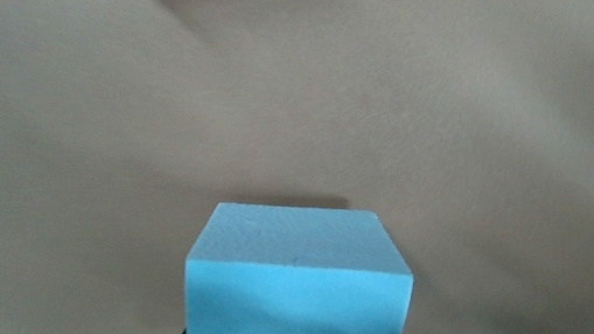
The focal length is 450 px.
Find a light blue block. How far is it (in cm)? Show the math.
Location: (298, 292)
Edges: (188, 329), (400, 329)
Size in pixels = 400 − 188 = 212 px
True size ≈ 5.8 cm
Distance = focal length × true size ÷ size in pixels = 450 × 5.8 ÷ 212 = 12.3 cm
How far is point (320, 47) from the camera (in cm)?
17.8
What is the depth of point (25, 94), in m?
0.17
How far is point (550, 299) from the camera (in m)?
0.21
